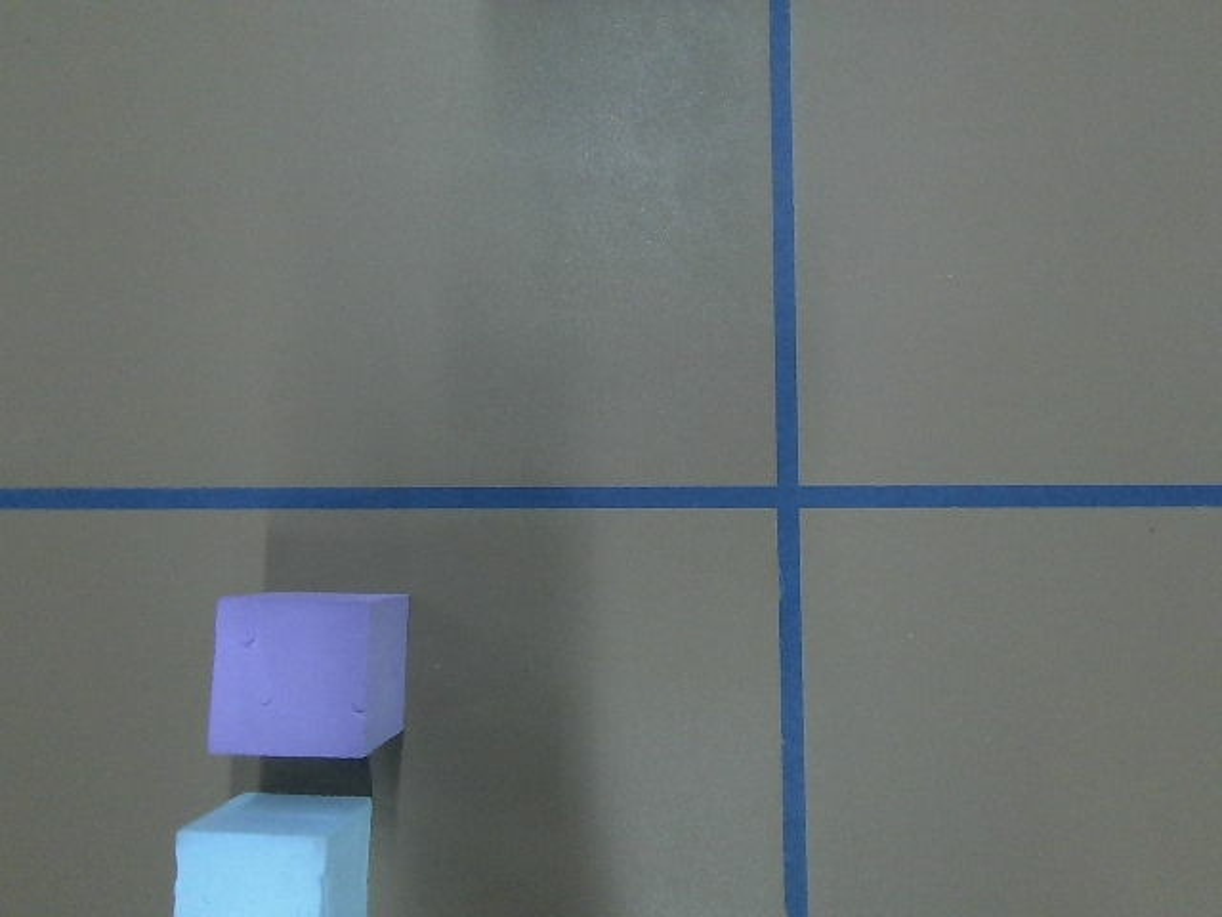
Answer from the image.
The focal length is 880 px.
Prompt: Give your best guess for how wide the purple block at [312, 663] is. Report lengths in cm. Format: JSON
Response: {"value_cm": 7.9}

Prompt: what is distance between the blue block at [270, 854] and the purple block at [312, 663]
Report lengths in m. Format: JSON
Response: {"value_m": 0.073}

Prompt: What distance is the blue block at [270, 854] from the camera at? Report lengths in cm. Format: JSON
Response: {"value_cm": 33.6}

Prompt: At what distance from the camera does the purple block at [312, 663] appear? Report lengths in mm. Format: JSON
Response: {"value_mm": 343}

